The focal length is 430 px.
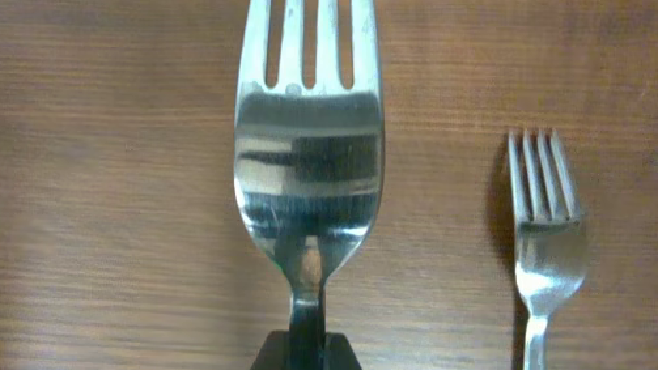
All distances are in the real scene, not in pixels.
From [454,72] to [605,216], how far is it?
8.4 centimetres

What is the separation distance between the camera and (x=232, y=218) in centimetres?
16.7

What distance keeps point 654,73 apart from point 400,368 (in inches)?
6.09

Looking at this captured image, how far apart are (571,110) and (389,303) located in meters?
0.105

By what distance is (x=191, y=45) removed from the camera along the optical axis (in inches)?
6.50

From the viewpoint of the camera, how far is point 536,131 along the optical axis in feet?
0.568

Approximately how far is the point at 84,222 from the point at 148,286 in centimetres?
3.6

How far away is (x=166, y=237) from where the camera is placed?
16.5 centimetres

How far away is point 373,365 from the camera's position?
172 mm

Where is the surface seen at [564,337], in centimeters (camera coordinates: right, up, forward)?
(9.6, -6.3, 17.7)

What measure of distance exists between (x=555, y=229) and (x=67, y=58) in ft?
0.650

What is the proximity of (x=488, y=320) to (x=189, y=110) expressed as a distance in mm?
147

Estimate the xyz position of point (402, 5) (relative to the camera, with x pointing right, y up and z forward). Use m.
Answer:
(0.028, 0.070, 0.169)

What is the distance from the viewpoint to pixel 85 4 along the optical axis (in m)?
0.162

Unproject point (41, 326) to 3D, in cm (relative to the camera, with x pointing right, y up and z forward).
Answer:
(-11.7, -5.7, 16.3)

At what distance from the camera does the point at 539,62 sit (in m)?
0.173

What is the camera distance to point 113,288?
0.164 meters

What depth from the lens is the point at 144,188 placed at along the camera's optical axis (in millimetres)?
164
